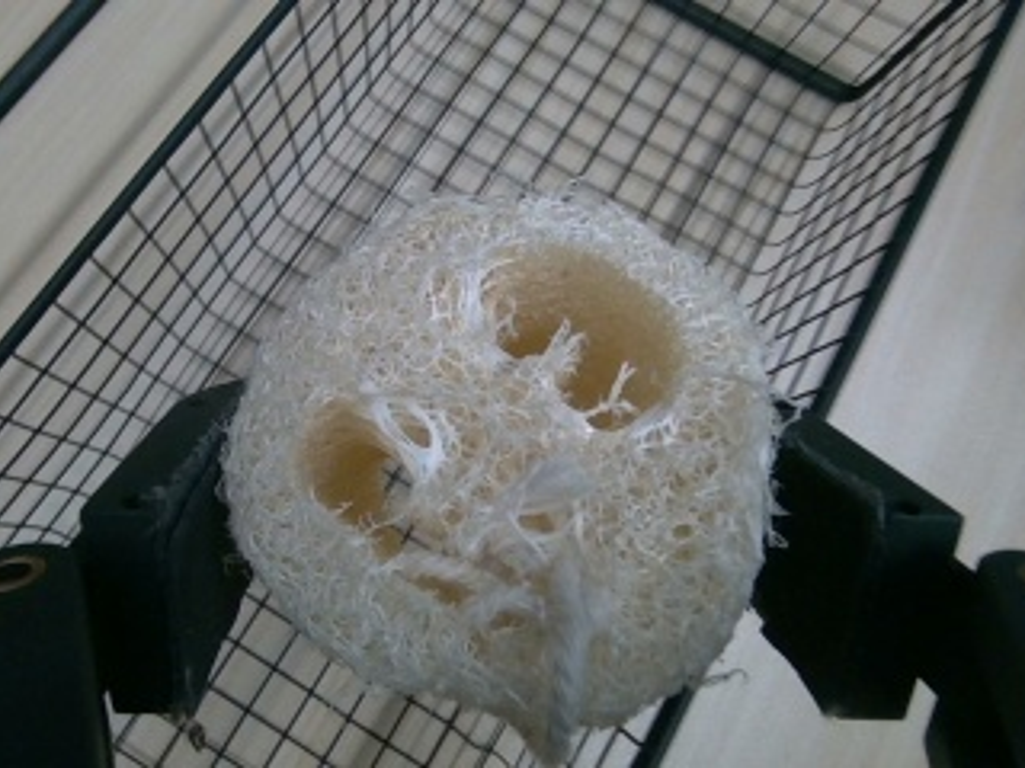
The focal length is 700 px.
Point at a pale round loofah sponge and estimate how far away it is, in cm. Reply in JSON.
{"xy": [501, 430], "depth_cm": 7.1}
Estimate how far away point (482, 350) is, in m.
0.07
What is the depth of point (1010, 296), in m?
0.23
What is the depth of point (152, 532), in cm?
6.7
